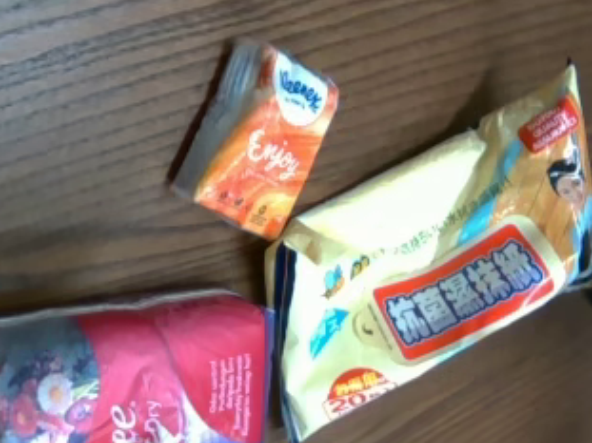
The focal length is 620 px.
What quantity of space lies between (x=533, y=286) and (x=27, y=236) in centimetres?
25.5

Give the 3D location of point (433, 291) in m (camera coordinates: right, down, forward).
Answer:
(0.072, 0.038, 0.335)

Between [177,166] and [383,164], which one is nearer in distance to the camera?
[177,166]

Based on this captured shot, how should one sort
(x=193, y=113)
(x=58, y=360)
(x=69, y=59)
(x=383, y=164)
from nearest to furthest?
(x=58, y=360) → (x=69, y=59) → (x=193, y=113) → (x=383, y=164)

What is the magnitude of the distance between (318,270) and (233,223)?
5.0 centimetres

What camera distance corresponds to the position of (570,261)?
0.341 metres

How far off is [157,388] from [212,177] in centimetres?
8.9

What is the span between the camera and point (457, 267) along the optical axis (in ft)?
1.111

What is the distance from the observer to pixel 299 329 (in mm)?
305

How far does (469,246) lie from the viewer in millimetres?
341

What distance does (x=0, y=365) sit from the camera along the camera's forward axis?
21.4 centimetres

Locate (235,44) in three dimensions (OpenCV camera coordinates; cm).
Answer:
(-2.8, -7.9, 28.2)

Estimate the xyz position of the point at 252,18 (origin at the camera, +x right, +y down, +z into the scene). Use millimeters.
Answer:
(-20, -91, 284)

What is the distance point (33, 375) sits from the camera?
0.702 ft

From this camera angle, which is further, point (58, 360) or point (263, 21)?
point (263, 21)

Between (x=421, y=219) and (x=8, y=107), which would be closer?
(x=8, y=107)

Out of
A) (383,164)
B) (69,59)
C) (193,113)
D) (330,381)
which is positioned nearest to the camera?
(69,59)

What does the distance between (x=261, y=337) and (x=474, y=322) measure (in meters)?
0.130

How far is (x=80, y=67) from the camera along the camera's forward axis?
0.246m

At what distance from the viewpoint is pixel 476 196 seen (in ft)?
1.121

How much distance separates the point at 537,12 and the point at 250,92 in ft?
0.695

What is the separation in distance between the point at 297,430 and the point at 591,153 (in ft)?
0.915

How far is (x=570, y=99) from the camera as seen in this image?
1.099 feet
